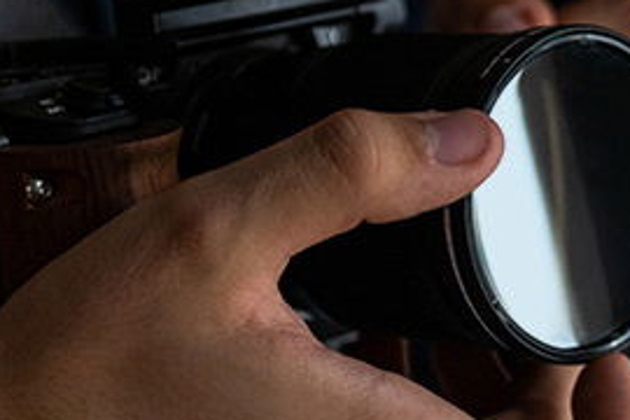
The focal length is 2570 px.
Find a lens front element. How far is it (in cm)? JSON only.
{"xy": [582, 197], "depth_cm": 56.5}
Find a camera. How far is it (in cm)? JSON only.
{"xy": [297, 68], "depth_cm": 57.6}
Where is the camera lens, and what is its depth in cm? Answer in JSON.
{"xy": [521, 222], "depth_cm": 54.9}
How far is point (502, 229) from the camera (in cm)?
54.2
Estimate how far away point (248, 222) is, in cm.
49.4
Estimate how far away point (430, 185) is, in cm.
50.6
